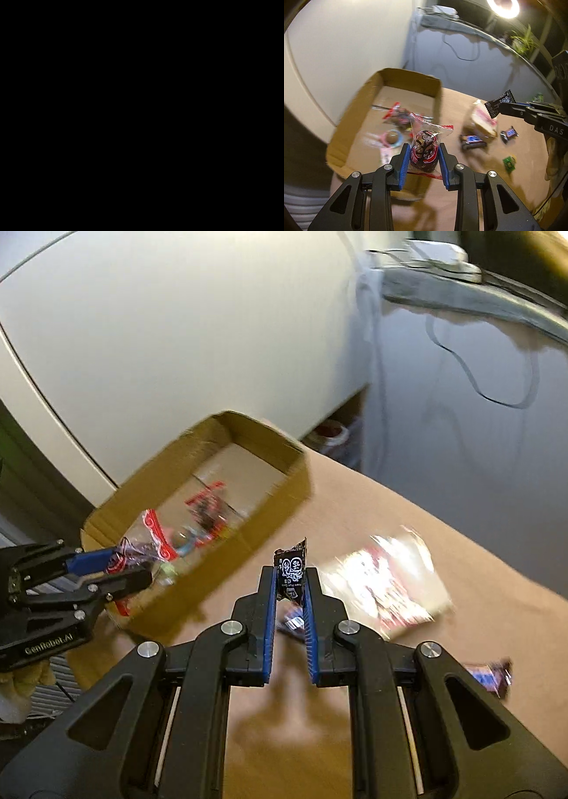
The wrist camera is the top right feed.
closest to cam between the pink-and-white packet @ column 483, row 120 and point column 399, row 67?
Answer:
The pink-and-white packet @ column 483, row 120
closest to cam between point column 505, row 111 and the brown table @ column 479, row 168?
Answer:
Point column 505, row 111
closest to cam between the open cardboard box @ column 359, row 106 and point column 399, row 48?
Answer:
The open cardboard box @ column 359, row 106
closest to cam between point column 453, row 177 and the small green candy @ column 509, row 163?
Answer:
Point column 453, row 177
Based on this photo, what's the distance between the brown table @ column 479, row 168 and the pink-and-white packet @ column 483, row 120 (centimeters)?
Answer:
11 centimeters
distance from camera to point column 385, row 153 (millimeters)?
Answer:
193 millimeters
